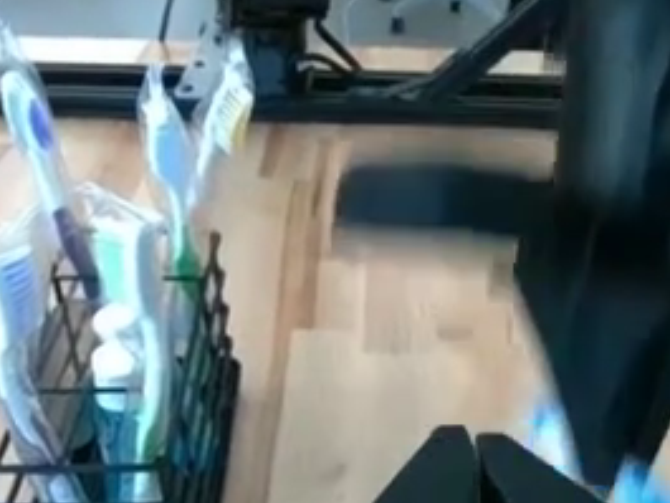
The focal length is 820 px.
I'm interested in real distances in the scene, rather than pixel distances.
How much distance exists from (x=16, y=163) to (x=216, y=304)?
0.342 m

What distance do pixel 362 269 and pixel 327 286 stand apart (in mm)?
30

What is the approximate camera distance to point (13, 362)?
0.254 metres

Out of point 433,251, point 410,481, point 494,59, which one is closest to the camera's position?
point 410,481

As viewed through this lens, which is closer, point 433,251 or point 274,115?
point 433,251

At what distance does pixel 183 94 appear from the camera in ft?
2.408

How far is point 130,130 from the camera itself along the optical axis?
728 mm

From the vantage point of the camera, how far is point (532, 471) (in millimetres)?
88

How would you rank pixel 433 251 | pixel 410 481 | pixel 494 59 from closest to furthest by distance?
pixel 410 481 < pixel 433 251 < pixel 494 59

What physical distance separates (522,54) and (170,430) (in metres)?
0.619

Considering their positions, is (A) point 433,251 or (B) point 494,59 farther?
(B) point 494,59

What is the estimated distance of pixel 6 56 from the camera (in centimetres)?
32.0

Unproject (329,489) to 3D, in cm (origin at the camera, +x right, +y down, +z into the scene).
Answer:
(-0.2, 12.1, 41.1)

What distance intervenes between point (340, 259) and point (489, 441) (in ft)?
1.545

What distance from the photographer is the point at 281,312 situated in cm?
52.6

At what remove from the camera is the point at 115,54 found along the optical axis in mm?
827

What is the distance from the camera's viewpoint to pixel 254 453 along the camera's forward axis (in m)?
0.431

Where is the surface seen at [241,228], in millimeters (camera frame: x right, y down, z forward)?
(-66, -15, 602)

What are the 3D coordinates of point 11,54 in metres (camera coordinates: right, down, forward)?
(-0.120, -0.073, 0.321)

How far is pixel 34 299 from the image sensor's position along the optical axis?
9.74 inches

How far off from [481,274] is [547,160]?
17.1 cm
